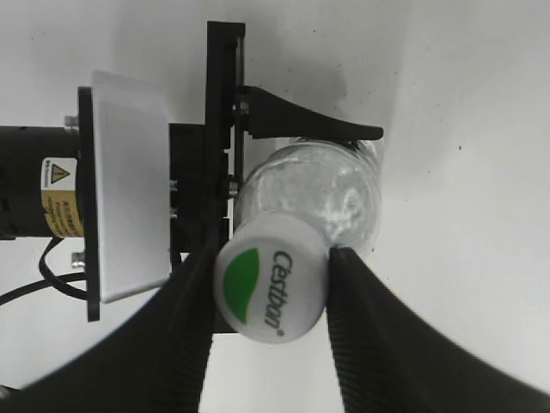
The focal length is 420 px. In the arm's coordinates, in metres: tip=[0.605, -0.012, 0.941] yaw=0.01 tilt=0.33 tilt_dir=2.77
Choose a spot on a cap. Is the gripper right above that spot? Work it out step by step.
Cap: at (271, 288)
Spot straight below the gripper: (273, 279)
Offset right in the picture ≈ 0.003 m
Offset up in the picture ≈ 0.005 m, ignoring height (the point only appears below the landing spot because of the viewpoint)
Picture right, in the arm's axes = (cos(yaw), sin(yaw)) = (cos(0.01), sin(0.01)) = (1.000, 0.010)
Picture up, in the arm's axes = (-sin(yaw), cos(yaw)) = (-0.010, 1.000)
Move = offset right · picture right + offset up · picture up = 0.003 · (1.000, 0.010) + 0.005 · (-0.010, 1.000) = (0.003, 0.005) m
New position = tip + move = (0.605, -0.012) + (0.003, 0.005) = (0.608, -0.007) m
Length of the move = √(0.003² + 0.005²) = 0.006 m
Lined up (within 0.02 m)? 0.006 < 0.02, so yes
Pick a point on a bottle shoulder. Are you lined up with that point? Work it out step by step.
Bottle shoulder: at (318, 184)
Spot straight below the gripper: (273, 279)
Offset right in the picture ≈ 0.002 m
Offset up in the picture ≈ 0.013 m
Picture right, in the arm's axes = (cos(yaw), sin(yaw)) = (cos(0.01), sin(0.01)) = (1.000, 0.010)
Picture up, in the arm's axes = (-sin(yaw), cos(yaw)) = (-0.010, 1.000)
Move = offset right · picture right + offset up · picture up = 0.002 · (1.000, 0.010) + 0.013 · (-0.010, 1.000) = (0.002, 0.013) m
New position = tip + move = (0.605, -0.012) + (0.002, 0.013) = (0.607, 0.001) m
Length of the move = √(0.002² + 0.013²) = 0.013 m
Lined up (within 0.02 m)? 0.013 < 0.02, so yes
